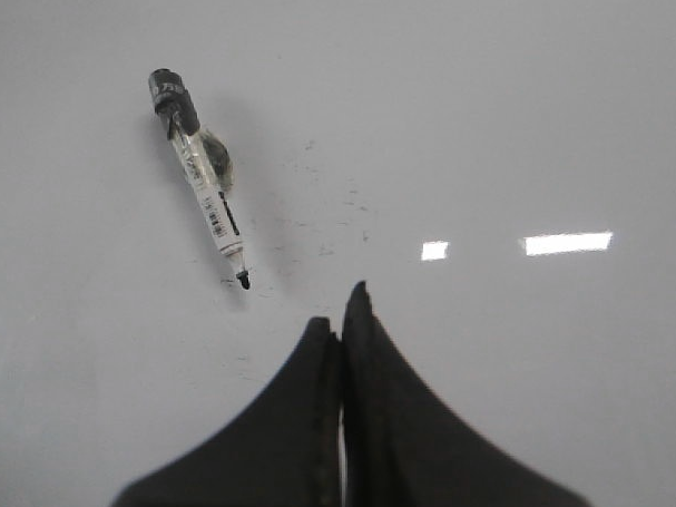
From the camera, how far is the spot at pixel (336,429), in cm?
8.7
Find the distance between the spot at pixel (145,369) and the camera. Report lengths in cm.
33.5
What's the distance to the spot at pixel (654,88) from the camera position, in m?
0.323
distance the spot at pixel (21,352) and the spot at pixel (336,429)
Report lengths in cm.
32.1
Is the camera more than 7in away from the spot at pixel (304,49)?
yep
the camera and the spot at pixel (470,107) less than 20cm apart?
nope
